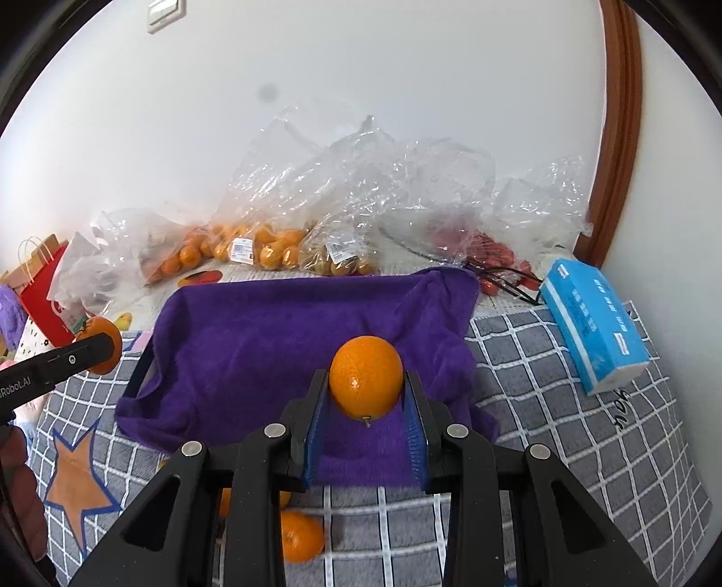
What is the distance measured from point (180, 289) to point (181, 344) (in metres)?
0.080

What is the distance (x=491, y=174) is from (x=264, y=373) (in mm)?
304

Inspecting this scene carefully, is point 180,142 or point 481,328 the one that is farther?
point 180,142

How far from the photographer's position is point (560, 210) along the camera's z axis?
0.320m

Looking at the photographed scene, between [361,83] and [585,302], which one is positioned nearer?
[585,302]

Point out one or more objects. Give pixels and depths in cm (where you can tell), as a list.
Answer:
- blue tissue pack (591,325): 21.3 cm
- red paper bag (43,289)

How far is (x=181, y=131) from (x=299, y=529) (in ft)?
1.864

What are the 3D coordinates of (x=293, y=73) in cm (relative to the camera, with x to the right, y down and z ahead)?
(-10.7, -34.6, 29.2)

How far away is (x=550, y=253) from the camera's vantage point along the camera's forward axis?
0.389m

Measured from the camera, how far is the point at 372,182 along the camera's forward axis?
1.036 ft

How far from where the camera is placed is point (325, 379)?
109 mm

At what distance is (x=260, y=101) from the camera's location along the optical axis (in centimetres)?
31.9

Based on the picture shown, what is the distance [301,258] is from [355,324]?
0.451ft

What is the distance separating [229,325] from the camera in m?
0.308

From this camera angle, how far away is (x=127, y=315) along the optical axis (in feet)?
1.074

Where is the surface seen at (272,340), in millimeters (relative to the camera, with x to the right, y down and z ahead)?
(-102, 36, 291)

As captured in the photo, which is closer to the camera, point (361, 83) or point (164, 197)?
point (361, 83)

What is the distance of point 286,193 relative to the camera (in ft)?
1.216
